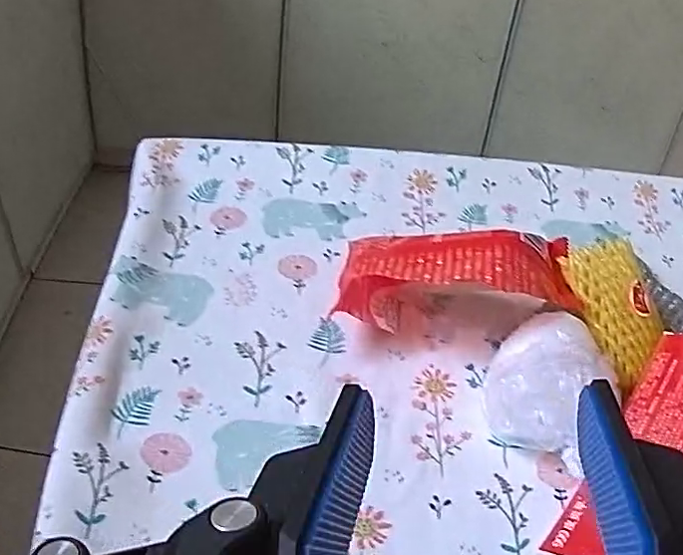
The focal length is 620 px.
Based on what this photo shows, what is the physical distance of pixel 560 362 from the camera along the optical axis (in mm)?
247

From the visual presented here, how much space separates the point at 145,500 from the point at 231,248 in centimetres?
16.2

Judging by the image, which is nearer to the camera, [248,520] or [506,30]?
[248,520]

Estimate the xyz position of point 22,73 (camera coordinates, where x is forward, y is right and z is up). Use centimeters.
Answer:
(78.5, -48.4, 28.2)

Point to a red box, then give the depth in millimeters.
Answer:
(675,392), 244 millimeters

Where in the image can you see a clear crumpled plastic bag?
(540, 382)

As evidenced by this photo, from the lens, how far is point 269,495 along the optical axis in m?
0.09

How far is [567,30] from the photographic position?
37.49 inches

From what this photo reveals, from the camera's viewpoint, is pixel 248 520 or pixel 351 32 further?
pixel 351 32

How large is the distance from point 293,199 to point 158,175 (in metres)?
0.09

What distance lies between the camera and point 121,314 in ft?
1.02

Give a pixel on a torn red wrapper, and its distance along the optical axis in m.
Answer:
[446,272], 0.274 m

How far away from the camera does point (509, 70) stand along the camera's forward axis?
1.01m

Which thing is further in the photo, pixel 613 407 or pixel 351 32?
pixel 351 32

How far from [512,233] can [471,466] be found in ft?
0.37

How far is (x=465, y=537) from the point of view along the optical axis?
0.24m

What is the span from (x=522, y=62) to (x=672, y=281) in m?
0.75

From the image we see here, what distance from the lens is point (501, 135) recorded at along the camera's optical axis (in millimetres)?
1108

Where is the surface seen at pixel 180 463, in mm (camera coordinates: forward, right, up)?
(257, -73, -81)

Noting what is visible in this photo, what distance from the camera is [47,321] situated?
887mm

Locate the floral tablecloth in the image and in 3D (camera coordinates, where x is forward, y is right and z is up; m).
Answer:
(206, 466), at (0.258, -0.061, -0.082)
